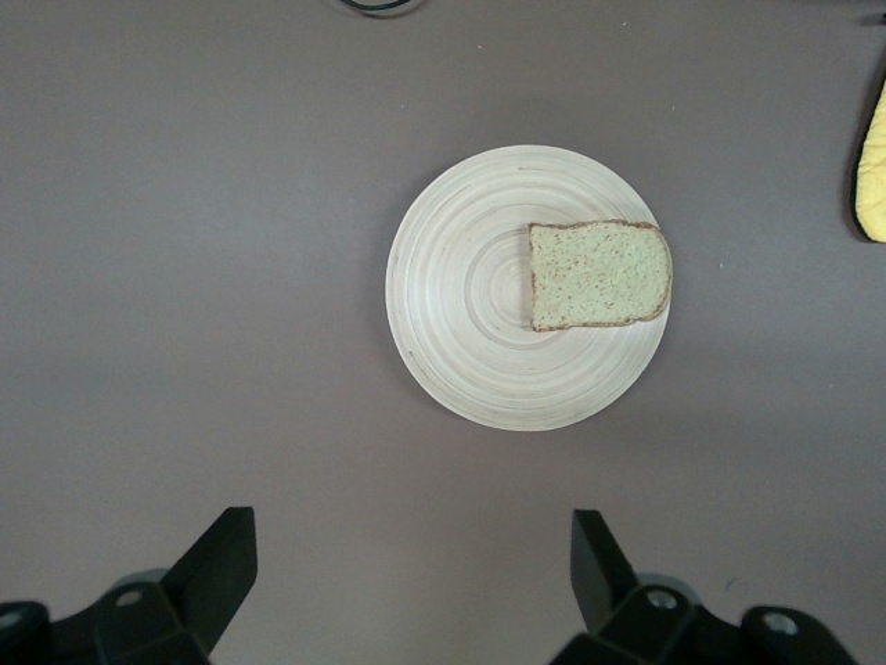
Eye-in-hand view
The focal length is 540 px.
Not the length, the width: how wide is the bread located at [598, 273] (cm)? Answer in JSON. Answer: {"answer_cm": 14.1}
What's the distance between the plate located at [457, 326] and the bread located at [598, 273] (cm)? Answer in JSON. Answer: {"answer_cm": 16.2}
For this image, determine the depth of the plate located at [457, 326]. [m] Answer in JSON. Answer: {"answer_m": 0.602}
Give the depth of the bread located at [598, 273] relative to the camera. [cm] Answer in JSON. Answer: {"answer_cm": 56.1}
